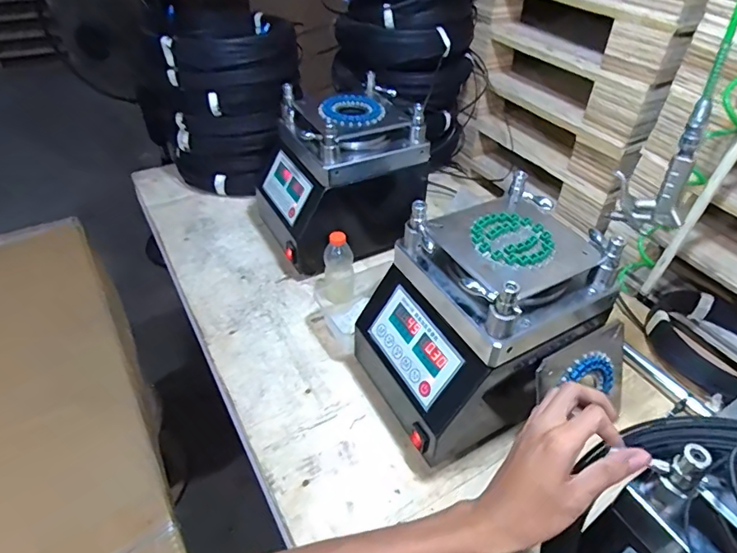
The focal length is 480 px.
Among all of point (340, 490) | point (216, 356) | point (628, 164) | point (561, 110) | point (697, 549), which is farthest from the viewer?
point (561, 110)

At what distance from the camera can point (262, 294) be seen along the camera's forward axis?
914 mm

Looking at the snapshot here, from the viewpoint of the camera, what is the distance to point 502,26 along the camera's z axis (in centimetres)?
117.8

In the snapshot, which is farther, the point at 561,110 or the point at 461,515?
the point at 561,110

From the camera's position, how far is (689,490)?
1.175ft

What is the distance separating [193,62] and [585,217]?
3.126 ft

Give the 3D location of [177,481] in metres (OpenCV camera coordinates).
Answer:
(-0.557, 0.602, 1.447)

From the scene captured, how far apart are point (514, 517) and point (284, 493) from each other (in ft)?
1.187

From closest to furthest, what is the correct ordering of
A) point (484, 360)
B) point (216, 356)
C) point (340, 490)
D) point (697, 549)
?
point (697, 549) < point (484, 360) < point (340, 490) < point (216, 356)

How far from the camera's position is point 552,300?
56.5 cm

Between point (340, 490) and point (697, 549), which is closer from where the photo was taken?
point (697, 549)

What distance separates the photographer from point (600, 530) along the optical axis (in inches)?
16.81

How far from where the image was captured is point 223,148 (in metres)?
1.096

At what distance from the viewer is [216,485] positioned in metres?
1.447

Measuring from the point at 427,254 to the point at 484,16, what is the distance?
86.5cm

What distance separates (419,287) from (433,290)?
0.030 metres

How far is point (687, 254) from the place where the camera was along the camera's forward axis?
88.7 centimetres

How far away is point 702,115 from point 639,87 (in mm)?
457

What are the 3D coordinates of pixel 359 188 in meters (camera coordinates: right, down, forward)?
(-0.018, -0.176, 0.956)

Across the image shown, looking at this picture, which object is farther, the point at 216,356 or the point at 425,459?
the point at 216,356

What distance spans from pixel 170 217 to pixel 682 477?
1.026 meters

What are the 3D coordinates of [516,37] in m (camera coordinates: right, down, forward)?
(0.367, -0.590, 1.156)

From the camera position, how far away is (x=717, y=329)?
89.1 centimetres
